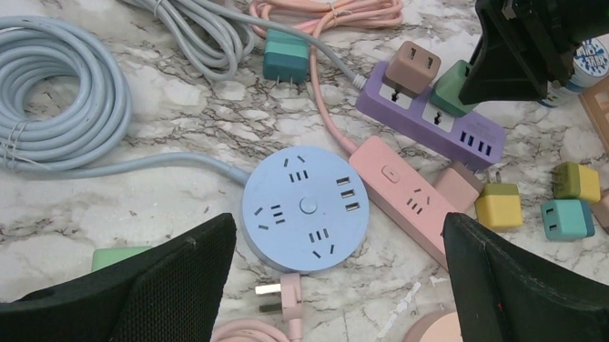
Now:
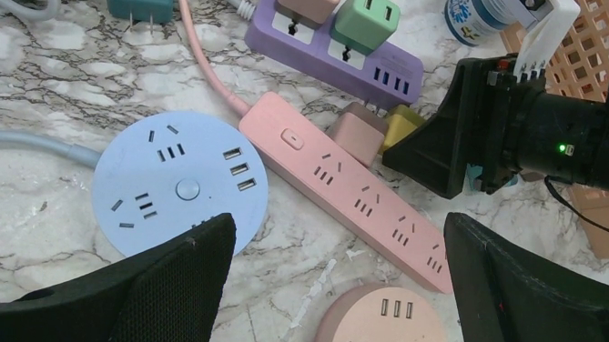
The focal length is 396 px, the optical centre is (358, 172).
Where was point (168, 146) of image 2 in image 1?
[297, 171]
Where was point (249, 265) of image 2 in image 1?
[348, 276]
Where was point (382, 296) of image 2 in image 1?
hidden
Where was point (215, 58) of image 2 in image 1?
[332, 110]
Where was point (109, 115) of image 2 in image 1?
[255, 147]
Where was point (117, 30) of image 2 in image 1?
[266, 87]
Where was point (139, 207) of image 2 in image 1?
[273, 215]
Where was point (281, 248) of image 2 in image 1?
[375, 266]
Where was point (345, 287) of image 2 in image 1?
[427, 309]
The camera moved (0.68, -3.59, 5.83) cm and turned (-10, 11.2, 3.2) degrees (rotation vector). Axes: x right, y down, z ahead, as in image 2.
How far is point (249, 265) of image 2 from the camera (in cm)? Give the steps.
Same point in image 1: (348, 276)
Lens distortion: small
With the camera's turn undone = (348, 276) rotated by (10, -11.2, -3.2) degrees = (274, 209)
Disparity in y = 209 - 265 = -56 px
Pixels from centre = 209 - 172 = 37 px
Depth = (focal length * move down - pixels from centre * move ahead) / disparity = (396 * (-3.59) - 37 * 5.83) / (-56) = (-1421.64 - 215.71) / (-56) = -1637.35 / (-56) = 29.2 cm
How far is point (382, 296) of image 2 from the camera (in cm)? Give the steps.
Same point in image 1: hidden, so can't triangulate
Depth ~ 31.1 cm
